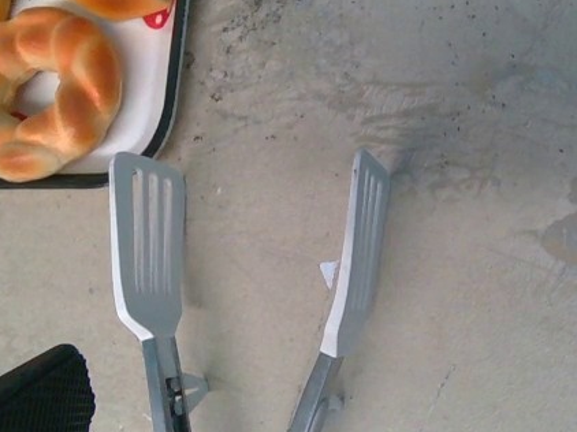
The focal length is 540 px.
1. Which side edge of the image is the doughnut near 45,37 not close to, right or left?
right
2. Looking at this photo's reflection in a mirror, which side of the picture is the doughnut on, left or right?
right
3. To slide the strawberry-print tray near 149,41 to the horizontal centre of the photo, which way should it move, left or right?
right
